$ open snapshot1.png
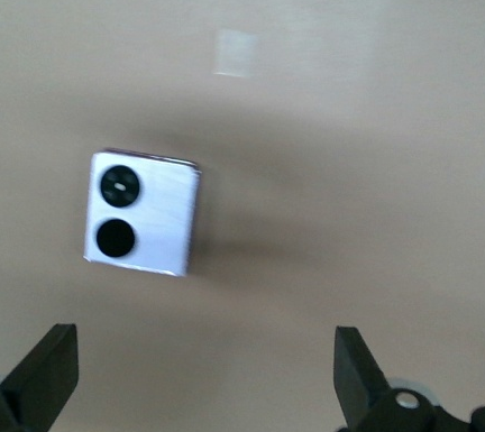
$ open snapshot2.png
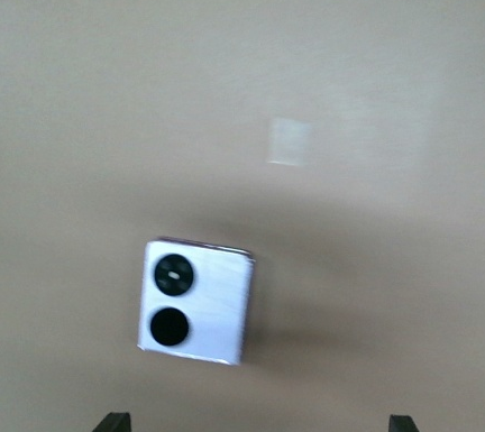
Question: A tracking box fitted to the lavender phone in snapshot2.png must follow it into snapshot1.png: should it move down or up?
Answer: up

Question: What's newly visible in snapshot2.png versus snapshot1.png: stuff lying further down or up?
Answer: up

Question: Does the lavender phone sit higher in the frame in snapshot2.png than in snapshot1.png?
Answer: no

